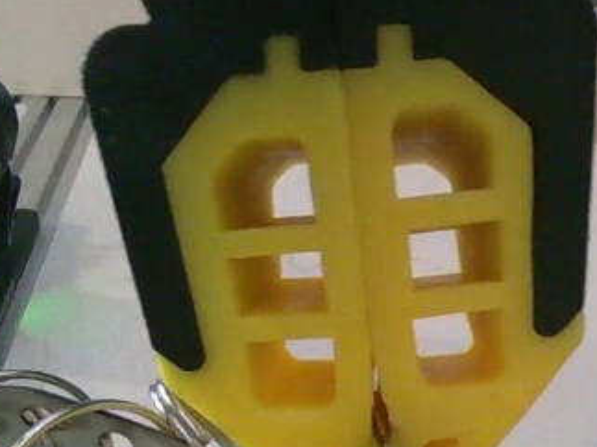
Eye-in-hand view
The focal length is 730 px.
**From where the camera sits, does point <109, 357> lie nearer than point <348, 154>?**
no

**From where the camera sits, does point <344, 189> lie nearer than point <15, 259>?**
yes

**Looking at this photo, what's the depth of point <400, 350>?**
8.5 cm

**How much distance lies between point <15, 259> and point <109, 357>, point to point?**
10.3 cm

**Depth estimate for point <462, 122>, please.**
7.6 cm

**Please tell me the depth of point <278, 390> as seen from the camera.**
9.1 cm

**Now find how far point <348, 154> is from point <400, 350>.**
2.4 cm

